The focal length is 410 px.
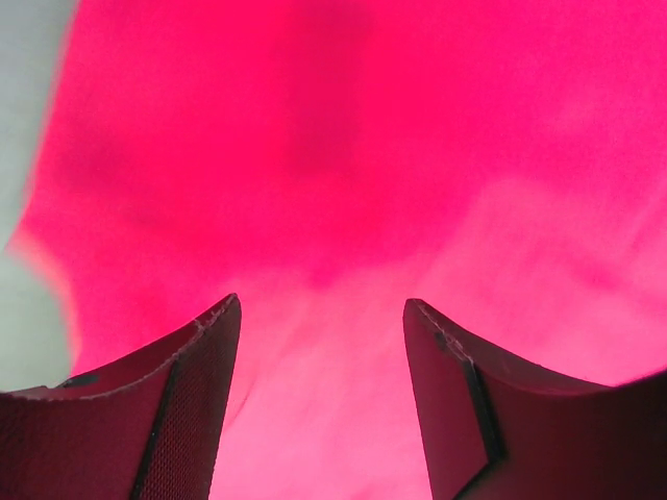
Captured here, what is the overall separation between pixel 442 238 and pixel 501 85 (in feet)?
0.204

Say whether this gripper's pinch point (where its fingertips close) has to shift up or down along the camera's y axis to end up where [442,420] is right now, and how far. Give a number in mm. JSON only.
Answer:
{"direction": "down", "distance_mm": 23}

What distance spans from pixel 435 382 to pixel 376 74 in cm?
9.9

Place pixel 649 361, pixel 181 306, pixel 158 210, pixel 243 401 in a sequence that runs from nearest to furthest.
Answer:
pixel 158 210
pixel 181 306
pixel 243 401
pixel 649 361

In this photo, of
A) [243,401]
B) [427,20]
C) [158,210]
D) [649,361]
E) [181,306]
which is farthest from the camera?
[649,361]

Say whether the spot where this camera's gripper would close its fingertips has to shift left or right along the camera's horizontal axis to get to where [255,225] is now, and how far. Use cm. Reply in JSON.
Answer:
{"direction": "left", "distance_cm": 2.8}

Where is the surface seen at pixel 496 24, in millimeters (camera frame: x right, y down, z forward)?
(53, -75, 132)

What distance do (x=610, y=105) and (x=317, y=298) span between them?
13.7 centimetres

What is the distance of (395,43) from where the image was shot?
0.132 m

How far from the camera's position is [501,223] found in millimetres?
173

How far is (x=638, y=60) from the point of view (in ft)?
0.470

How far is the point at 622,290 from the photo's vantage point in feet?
0.662

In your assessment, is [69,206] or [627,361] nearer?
[69,206]

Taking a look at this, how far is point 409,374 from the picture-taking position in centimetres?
21.6

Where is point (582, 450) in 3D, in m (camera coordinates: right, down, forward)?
(0.032, 0.025, 0.052)

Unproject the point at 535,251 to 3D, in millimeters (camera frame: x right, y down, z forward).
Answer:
(90, 0, 183)

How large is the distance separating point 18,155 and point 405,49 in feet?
0.446

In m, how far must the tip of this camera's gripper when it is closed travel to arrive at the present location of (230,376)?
0.041

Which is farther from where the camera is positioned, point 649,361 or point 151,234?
point 649,361

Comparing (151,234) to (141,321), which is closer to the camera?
(151,234)

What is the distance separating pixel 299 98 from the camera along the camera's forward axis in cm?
13.9

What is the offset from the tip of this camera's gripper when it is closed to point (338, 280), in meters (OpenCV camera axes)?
(0.005, -0.006, 0.030)

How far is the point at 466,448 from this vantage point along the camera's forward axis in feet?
0.272

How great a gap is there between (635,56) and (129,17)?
168 mm

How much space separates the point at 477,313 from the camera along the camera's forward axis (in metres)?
0.198

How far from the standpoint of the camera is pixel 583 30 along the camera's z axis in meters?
0.136
